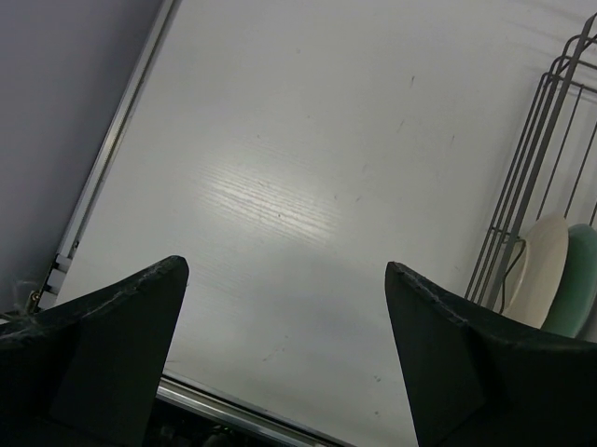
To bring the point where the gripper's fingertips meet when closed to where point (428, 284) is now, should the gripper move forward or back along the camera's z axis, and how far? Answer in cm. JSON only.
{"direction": "back", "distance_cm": 3.6}

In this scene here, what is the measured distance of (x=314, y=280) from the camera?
1.414ft

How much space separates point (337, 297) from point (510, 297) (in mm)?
179

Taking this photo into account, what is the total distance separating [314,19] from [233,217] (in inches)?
10.19

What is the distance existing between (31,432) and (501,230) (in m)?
0.453

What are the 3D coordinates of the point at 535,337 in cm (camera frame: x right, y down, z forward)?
(4.7, 2.2, 7.1)

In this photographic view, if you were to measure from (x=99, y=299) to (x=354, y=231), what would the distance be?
356 millimetres

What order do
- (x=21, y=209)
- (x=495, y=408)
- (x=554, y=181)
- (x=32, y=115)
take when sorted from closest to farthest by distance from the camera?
(x=495, y=408) → (x=32, y=115) → (x=21, y=209) → (x=554, y=181)

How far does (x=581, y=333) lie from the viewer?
11.55 inches

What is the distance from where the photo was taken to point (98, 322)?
0.086 meters

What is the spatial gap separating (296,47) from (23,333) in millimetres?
441

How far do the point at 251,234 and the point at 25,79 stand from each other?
26.6 centimetres

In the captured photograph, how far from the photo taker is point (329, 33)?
439mm

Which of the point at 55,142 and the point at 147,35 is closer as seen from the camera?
the point at 55,142

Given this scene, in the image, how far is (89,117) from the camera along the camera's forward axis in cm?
42.7

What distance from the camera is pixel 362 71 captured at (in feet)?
1.434

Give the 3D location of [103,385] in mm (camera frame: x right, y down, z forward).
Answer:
(-48, 39, 89)

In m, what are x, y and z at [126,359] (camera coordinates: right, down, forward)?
(-0.048, 0.037, 0.100)

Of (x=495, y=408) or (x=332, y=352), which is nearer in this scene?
(x=495, y=408)

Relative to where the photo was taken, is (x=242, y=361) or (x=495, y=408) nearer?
(x=495, y=408)

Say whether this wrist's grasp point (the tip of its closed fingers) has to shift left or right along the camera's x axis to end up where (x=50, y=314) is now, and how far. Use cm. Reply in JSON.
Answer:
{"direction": "left", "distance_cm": 5.3}

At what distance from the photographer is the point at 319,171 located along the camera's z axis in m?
0.435

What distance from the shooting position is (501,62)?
0.436 m

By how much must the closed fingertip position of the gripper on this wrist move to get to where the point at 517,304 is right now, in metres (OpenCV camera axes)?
(0.198, 0.051, 0.170)

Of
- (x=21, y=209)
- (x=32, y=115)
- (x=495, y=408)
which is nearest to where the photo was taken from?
(x=495, y=408)

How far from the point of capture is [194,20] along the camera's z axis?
441 mm

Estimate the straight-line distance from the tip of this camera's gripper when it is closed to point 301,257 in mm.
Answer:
283
